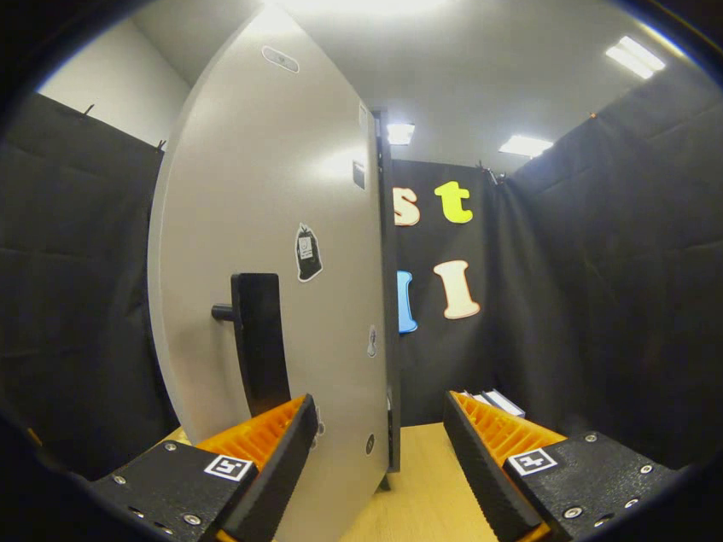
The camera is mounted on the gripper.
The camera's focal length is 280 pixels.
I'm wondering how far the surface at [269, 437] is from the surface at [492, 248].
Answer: 72.0 cm.
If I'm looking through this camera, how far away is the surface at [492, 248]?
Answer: 67.5 cm.
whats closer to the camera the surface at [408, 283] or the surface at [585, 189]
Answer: The surface at [585, 189].
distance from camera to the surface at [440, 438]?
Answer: 36.4 cm.
